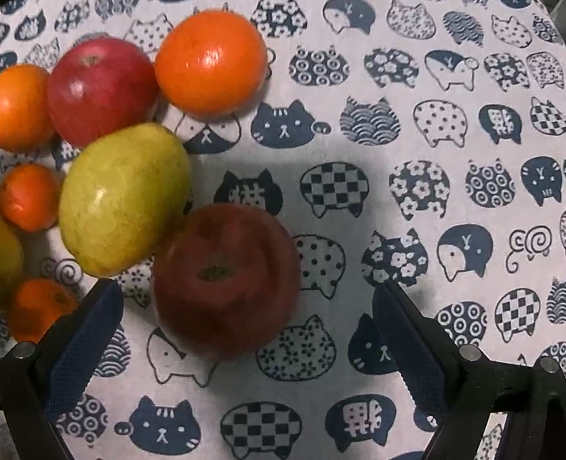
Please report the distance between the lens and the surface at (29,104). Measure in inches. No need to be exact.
The camera is 5 in from the surface at (29,104).
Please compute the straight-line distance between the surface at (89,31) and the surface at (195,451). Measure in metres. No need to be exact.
It comes to 0.30 m.
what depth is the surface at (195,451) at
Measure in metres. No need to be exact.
I'd say 0.14 m.
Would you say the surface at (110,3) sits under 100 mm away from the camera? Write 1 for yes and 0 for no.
0
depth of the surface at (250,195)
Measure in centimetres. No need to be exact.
I'd say 19 cm.
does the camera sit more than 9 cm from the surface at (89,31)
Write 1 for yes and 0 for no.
1
